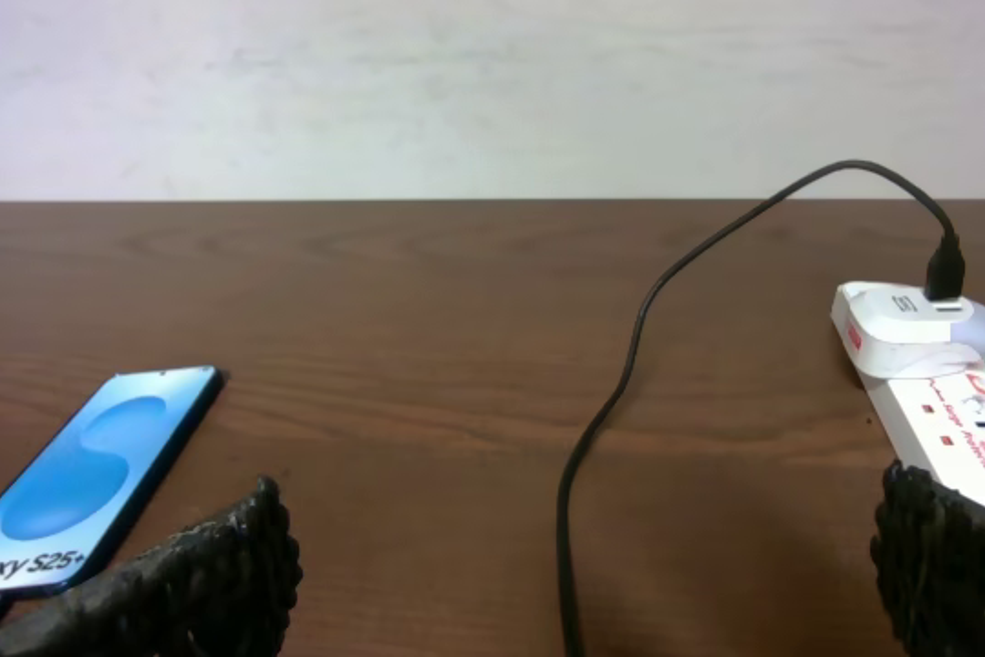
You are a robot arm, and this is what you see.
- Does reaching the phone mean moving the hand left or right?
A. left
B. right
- A
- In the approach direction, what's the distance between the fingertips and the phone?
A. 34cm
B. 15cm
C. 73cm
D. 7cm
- B
